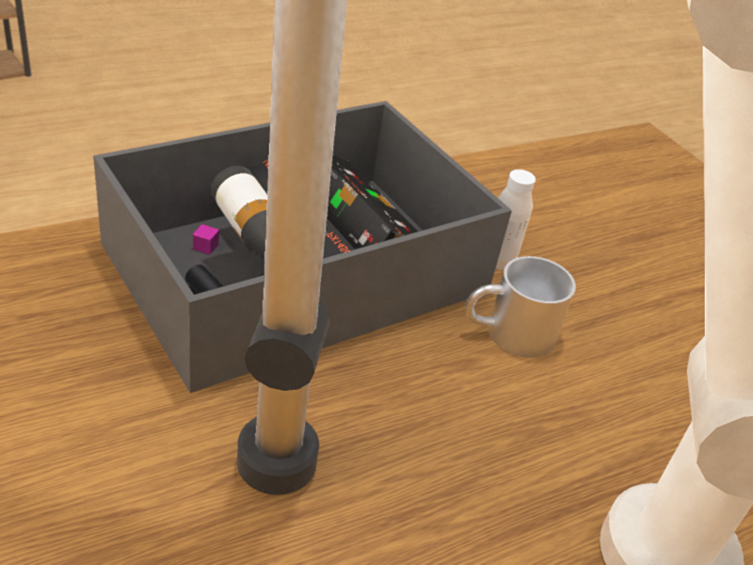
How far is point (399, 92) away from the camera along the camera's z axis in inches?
116.04

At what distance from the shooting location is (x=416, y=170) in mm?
1083

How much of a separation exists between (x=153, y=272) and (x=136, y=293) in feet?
0.293

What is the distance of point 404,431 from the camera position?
84.8 centimetres

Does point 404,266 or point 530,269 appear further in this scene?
point 530,269

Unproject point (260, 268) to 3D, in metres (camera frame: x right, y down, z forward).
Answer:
(-0.135, -0.016, 1.005)

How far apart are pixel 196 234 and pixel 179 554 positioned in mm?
403

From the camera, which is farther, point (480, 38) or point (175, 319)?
point (480, 38)

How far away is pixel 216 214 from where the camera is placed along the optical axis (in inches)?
41.91

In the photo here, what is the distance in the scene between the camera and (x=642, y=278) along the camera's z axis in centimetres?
109.5

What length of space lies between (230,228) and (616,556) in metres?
0.582

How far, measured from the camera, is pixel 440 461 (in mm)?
825

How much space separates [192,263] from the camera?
3.270 feet

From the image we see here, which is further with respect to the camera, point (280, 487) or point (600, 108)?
point (600, 108)

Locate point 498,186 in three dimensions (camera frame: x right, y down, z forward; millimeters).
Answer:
(172, -135, 1216)

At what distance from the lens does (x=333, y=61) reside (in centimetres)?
52.9

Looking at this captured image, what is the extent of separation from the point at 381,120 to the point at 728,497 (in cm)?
64.8
